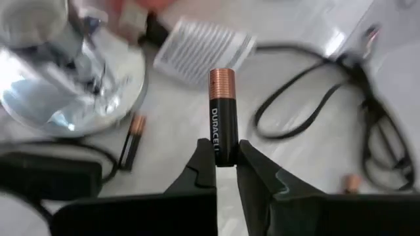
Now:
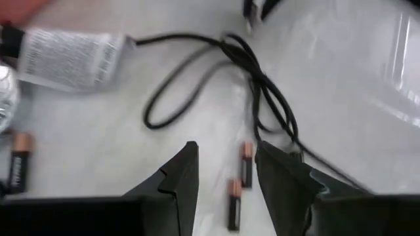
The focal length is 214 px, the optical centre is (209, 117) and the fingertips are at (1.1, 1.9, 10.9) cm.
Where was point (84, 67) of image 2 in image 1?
[212, 63]
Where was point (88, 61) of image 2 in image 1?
[218, 57]
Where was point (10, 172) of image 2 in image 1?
[123, 150]
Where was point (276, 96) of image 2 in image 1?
[395, 129]
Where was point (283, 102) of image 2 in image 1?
[401, 137]
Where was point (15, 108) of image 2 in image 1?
[138, 92]
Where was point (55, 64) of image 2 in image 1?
[188, 56]
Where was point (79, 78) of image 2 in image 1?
[202, 74]
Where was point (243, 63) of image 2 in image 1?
[361, 85]
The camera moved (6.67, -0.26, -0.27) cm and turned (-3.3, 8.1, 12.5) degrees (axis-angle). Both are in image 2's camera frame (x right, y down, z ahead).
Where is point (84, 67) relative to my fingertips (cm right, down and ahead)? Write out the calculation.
Same point in image 1: (212, 63)
Lens distortion: small
Corrected for the turn = (212, 63) rotated by (3.3, -8.1, -12.5) degrees = (168, 53)
Disparity in x = 168 - 84 = 84 px
Pixels from centre = 168 - 209 = -41 px
Depth = (focal length * move right - pixels from centre * move ahead) / disparity = (214 * 6.67 - (-41) * (-0.27)) / 84 = (1427.38 - 11.07) / 84 = 1416.31 / 84 = 16.9 cm
Right of the camera = (x - centre x) * depth / focal length = (84 - 209) * 16.9 / 214 = -9.9 cm
Down from the camera = (y - centre y) * depth / focal length = (67 - 117) * 16.9 / 214 = -3.9 cm
From the fingertips = (right, down, depth) - fingertips = (-9.9, -3.9, 16.9) - (1.1, 1.9, 10.9) = (-11.0, -5.8, 6.0) cm
Between the fingers? no
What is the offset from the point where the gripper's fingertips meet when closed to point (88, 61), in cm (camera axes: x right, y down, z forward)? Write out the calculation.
Same point in image 1: (218, 57)
Lens distortion: small
Corrected for the turn = (218, 57) rotated by (3.3, -8.1, -12.5) degrees = (173, 46)
Disparity in x = 173 - 88 = 85 px
Pixels from centre = 173 - 209 = -36 px
Depth = (focal length * move right - pixels from centre * move ahead) / disparity = (214 * 6.67 - (-36) * (-0.27)) / 85 = (1427.38 - 9.72) / 85 = 1417.66 / 85 = 16.7 cm
Right of the camera = (x - centre x) * depth / focal length = (88 - 209) * 16.7 / 214 = -9.4 cm
Down from the camera = (y - centre y) * depth / focal length = (61 - 117) * 16.7 / 214 = -4.4 cm
From the fingertips = (right, down, depth) - fingertips = (-9.4, -4.4, 16.7) - (1.1, 1.9, 10.9) = (-10.5, -6.3, 5.8) cm
Between the fingers? no
